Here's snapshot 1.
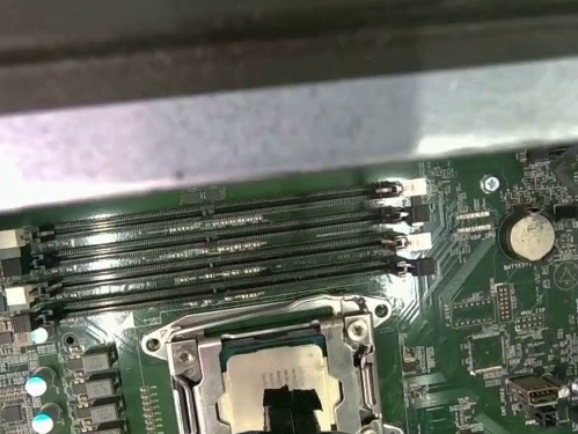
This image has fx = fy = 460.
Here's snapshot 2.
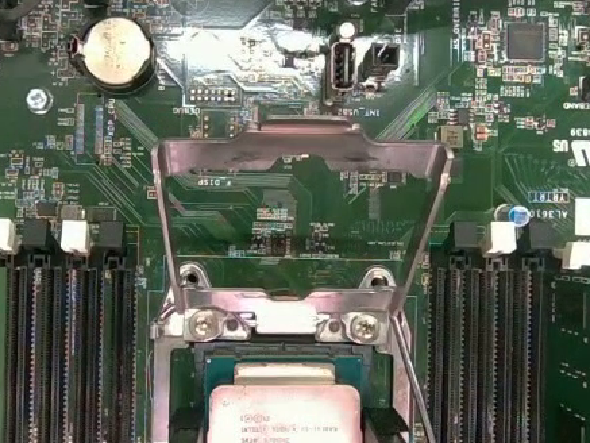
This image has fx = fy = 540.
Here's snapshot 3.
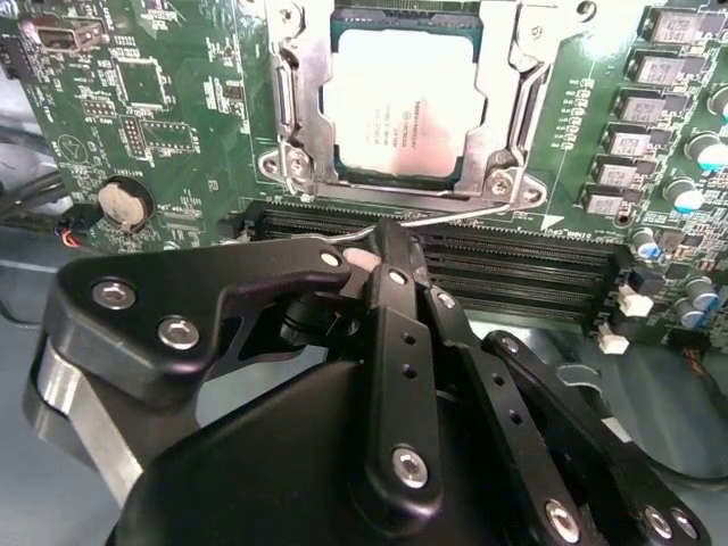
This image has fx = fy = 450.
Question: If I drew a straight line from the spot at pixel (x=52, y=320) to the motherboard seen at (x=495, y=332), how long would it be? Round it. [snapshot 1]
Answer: 18cm

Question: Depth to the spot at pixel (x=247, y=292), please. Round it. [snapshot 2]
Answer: 16cm

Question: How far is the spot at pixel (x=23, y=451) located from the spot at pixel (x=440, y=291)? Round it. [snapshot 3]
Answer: 15cm

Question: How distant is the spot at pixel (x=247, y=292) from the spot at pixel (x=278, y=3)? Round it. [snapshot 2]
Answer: 9cm

